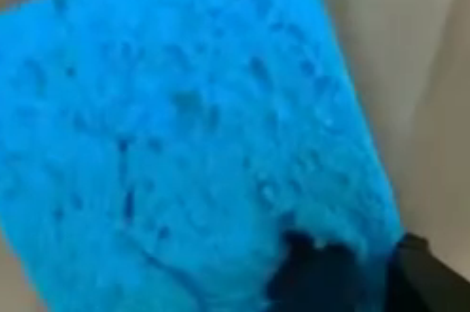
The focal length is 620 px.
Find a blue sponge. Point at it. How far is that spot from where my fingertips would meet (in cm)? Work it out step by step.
Where the fingertips would meet: pixel (379, 277), depth ≈ 10.9 cm
Blue sponge: pixel (154, 137), depth ≈ 9.6 cm
Forward = object depth - fingertip depth = 9.6 - 10.9 = -1.3 cm
Right of the fingertips ≈ -3.6 cm
Down from the fingertips ≈ -2.4 cm
Total distance = √(forward² + right² + down²) = √((-1.3)² + (-3.6)² + (-2.4)²) = 4.5 cm
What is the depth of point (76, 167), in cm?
9.7
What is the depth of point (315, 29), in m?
0.09
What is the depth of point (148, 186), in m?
0.10
